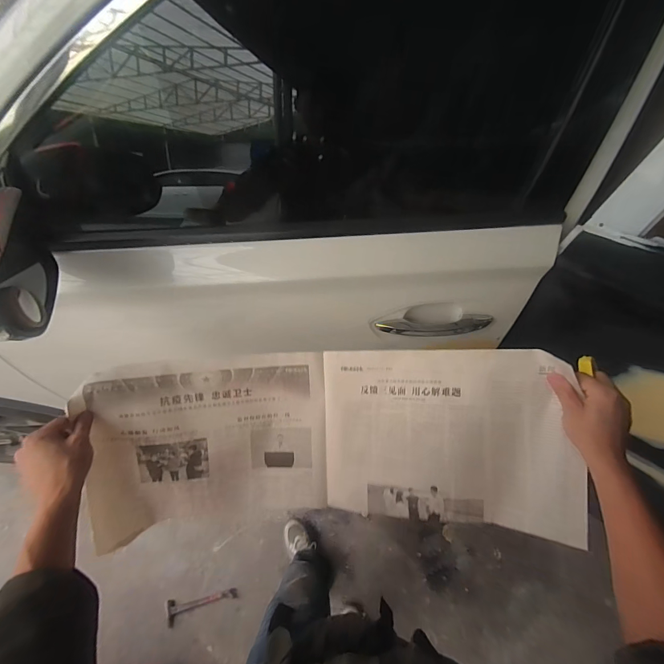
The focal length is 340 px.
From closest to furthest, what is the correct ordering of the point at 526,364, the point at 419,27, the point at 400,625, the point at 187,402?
1. the point at 526,364
2. the point at 187,402
3. the point at 419,27
4. the point at 400,625

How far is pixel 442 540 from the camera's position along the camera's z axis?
1259mm

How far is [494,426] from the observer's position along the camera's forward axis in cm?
49.8

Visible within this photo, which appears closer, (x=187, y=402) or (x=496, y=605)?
(x=187, y=402)

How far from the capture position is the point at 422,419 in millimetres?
532

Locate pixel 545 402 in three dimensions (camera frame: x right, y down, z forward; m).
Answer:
(0.306, 0.102, 0.482)

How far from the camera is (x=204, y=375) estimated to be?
559 mm

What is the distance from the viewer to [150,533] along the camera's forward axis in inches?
50.60

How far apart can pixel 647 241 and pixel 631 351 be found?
0.715 ft

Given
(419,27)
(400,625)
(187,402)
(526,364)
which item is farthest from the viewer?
(400,625)

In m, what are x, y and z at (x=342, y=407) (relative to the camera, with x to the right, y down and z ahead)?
(0.018, 0.129, 0.571)

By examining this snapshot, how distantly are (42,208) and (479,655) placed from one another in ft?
5.764

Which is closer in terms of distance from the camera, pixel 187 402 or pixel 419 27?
pixel 187 402

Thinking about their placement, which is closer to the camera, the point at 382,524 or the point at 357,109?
the point at 357,109

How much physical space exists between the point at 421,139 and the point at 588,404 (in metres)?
0.817

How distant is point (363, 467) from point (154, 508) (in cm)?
34.8

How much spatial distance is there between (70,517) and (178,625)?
1.093 m

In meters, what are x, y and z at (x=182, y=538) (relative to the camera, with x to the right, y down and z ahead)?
(-0.568, 0.791, 1.290)

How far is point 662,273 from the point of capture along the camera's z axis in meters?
0.582

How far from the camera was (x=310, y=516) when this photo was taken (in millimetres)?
1336

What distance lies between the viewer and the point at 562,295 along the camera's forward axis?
68.7cm

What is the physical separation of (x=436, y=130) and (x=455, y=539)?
1355 mm

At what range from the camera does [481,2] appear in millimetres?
697
